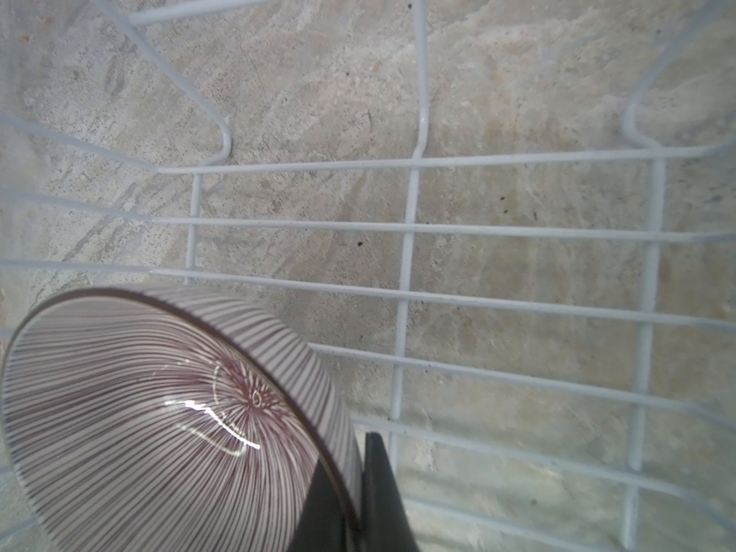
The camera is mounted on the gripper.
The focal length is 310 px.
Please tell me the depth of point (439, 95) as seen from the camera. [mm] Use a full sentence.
Point (439, 95) sits 149 millimeters from the camera.
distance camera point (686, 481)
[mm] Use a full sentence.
The distance from the camera to point (686, 481) is 126 millimeters.
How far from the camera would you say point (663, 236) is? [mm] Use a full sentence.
Point (663, 236) lies at roughly 129 millimeters from the camera.
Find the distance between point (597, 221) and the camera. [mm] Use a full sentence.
Measured from the camera, point (597, 221) is 134 millimeters away.
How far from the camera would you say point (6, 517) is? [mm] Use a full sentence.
From where the picture was taken, point (6, 517) is about 213 millimeters away.
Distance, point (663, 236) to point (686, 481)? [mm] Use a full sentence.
Point (686, 481) lies at a distance from point (663, 236) of about 89 millimeters.
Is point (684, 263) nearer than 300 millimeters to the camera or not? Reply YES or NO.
YES
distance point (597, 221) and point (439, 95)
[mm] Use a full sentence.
The distance from point (597, 221) to point (439, 95) is 87 millimeters.
